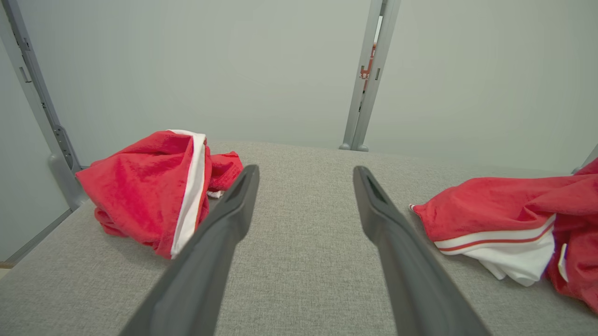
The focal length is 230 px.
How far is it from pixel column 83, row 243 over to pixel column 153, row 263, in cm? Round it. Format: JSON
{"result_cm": 9}
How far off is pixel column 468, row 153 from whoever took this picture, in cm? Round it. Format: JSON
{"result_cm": 82}
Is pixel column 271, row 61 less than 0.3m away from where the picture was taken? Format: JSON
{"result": false}
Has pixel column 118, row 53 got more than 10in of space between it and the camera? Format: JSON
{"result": true}
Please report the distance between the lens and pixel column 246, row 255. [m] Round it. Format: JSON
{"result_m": 0.23}
